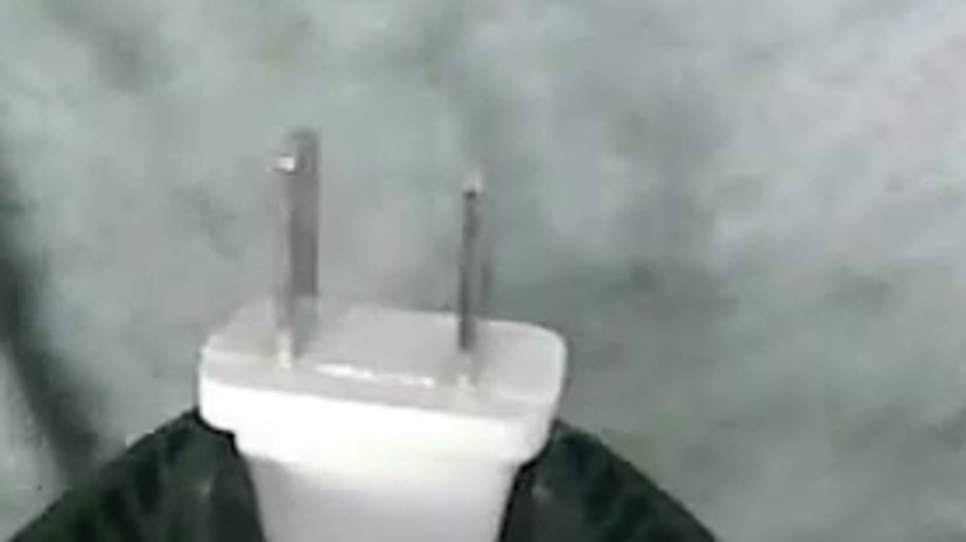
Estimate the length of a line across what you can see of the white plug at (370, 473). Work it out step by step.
Actual size: about 2.3 cm
Endpoints: (210, 424), (501, 514)
Size in pixels = sqrt((501 - 210)^2 + (514 - 424)^2) = 305 px
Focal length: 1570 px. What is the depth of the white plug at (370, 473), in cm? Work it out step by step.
Distance = focal length * actual size / size in pixels = 1570 * 2.3 / 305 = 11.8 cm
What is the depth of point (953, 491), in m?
0.132
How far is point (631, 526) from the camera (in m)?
0.112
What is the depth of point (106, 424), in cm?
14.1
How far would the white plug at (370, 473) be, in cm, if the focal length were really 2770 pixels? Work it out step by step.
Distance = focal length * actual size / size in pixels = 2770 * 2.3 / 305 = 20.9 cm
